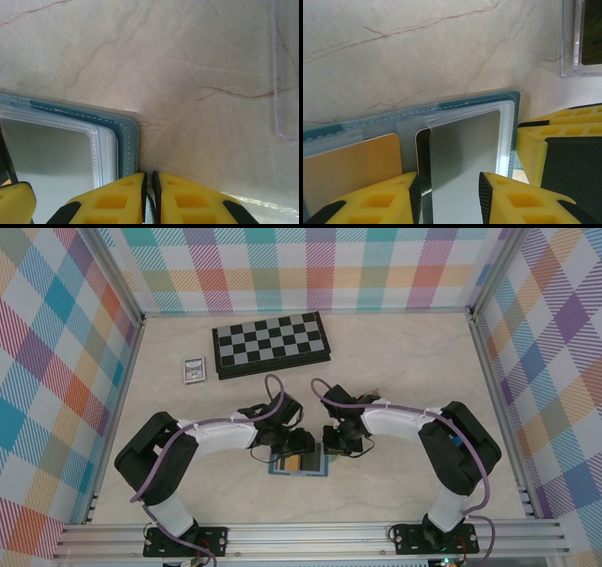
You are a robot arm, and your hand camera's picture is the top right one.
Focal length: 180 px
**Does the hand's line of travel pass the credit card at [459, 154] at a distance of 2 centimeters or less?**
yep

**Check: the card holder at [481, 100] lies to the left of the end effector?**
nope

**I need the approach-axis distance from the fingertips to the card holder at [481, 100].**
31 millimeters

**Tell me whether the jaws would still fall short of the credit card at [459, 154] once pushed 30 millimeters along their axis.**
nope

